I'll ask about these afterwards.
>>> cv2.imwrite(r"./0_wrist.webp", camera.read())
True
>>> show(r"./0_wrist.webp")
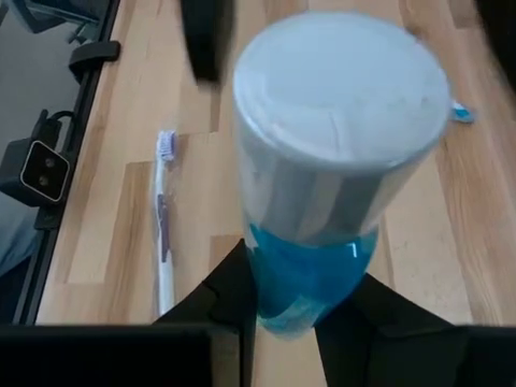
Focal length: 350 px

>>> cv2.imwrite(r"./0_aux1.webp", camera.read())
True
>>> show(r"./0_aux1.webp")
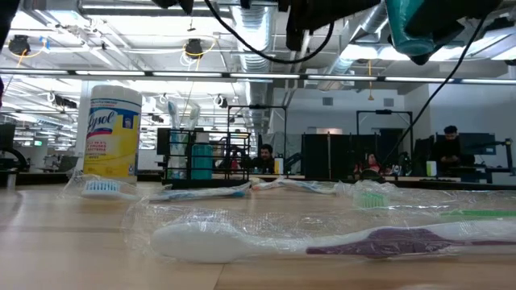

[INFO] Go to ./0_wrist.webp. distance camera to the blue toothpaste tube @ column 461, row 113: 278 mm
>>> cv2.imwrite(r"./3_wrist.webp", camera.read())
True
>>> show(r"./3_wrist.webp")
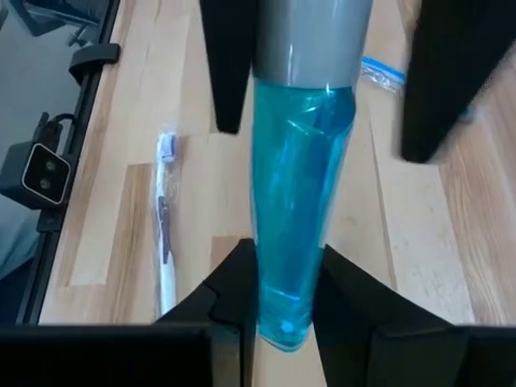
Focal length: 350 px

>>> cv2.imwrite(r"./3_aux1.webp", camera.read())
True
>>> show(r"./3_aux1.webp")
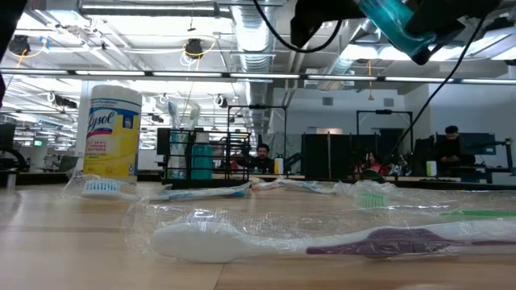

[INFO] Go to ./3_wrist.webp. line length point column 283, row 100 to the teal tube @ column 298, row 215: 24 mm
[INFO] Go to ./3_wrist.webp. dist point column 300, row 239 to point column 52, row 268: 287 mm
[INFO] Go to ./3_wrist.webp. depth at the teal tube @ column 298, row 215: 75 mm
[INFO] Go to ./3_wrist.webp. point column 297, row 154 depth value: 69 mm
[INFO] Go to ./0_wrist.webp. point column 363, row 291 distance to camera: 71 mm
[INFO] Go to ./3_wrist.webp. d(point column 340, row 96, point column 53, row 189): 303 mm
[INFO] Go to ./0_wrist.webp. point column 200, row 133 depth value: 322 mm
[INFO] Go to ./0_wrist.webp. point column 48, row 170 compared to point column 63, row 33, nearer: Point column 48, row 170
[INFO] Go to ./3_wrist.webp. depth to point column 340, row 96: 65 mm
